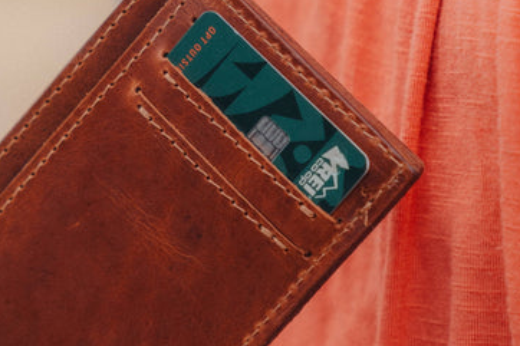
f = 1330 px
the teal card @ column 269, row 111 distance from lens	32 centimeters
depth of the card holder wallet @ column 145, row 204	32 centimeters
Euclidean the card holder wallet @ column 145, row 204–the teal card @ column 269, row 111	4 centimeters
